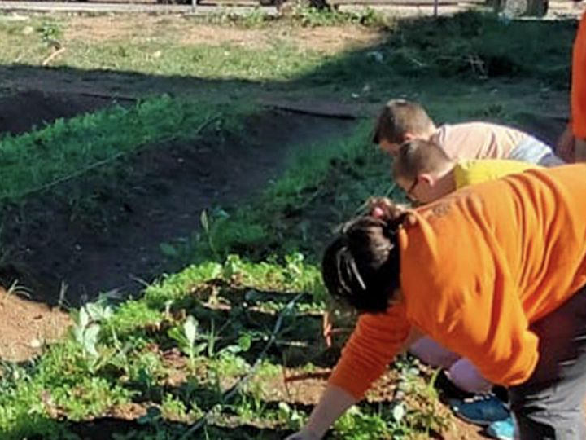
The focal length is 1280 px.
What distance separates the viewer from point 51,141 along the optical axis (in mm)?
8476

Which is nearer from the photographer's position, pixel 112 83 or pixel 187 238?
pixel 187 238

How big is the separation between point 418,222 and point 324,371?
1579 mm

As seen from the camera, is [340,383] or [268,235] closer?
[340,383]

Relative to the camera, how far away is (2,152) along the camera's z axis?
7.94 metres

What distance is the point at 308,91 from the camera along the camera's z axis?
13174mm

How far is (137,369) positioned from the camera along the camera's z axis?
13.6ft

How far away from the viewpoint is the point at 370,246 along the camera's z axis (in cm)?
274

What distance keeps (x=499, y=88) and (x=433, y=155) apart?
32.4 ft

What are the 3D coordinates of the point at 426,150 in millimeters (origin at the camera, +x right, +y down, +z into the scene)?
(373, -195, 3590)

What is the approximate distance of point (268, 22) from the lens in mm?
17372

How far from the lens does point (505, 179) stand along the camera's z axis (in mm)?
2950

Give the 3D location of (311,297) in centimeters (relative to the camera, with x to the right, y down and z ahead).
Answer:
(7, 31, 503)

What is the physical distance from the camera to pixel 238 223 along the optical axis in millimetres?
6576

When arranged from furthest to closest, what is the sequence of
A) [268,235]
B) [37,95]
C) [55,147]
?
[37,95] > [55,147] > [268,235]

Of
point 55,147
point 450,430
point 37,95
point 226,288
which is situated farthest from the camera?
point 37,95

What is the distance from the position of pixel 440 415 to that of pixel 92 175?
412 centimetres

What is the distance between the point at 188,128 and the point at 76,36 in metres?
7.67

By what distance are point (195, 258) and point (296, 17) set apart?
11758 millimetres

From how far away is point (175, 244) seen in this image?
6740mm

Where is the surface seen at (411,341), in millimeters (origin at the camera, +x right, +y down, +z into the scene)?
(338, 347, 3658)

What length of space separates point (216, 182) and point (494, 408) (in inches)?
179

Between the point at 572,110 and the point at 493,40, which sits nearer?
the point at 572,110
